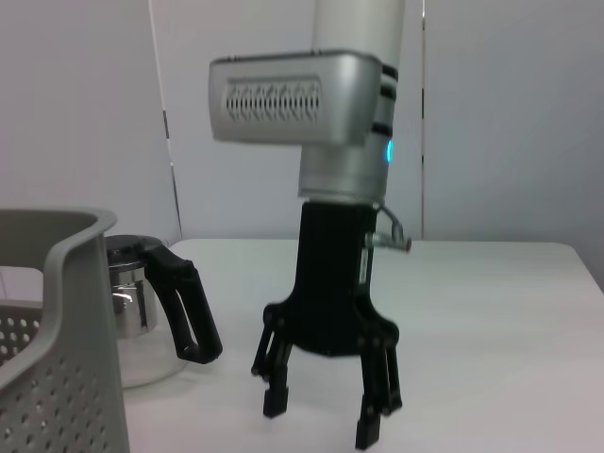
ok so the surface at [166, 43] and the surface at [349, 427], which one is further away from the camera in this shot
Reply in plain English.
The farther one is the surface at [166, 43].
how far away is the surface at [402, 422] from the camera in this shot
I need it in mm. A rough figure will do. Reply in plain English.
Maybe 427 millimetres.
which is nearer, the surface at [415, 245] or the surface at [343, 216]
Reply in plain English.
The surface at [343, 216] is the nearer one.
For the surface at [417, 314] and the surface at [134, 144], which is farther from the camera? Reply in plain English.
I'd go with the surface at [134, 144].
In the actual world, the surface at [134, 144] is how far from the surface at [166, 43]? I need it in mm. A rough figure will do. Reply in plain English.
I get 158 millimetres.
What's the distance between the surface at [402, 422] and the surface at [415, 245]? I need it in mm. A rough figure will do. Reply in plain English.
My estimate is 399 millimetres.
